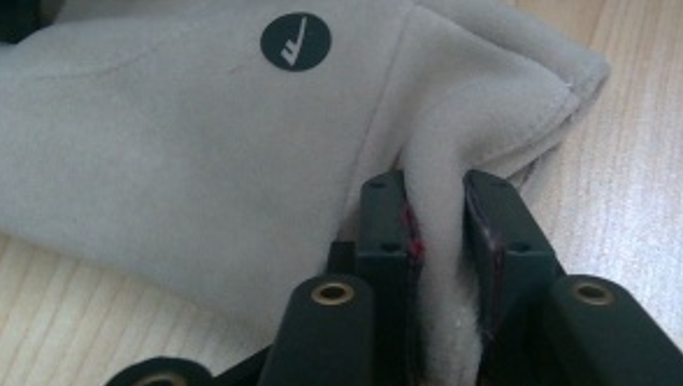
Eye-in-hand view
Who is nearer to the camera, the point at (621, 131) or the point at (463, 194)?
The point at (463, 194).
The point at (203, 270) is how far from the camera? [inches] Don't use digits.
Four inches.
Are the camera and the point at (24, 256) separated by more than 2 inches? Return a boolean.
True
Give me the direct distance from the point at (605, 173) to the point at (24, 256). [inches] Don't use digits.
Five inches.
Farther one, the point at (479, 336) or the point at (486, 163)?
The point at (486, 163).
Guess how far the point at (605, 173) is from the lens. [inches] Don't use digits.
Five inches.
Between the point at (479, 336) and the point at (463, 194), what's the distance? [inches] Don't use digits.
One inch.
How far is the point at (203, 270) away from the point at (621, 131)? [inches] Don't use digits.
Four inches.
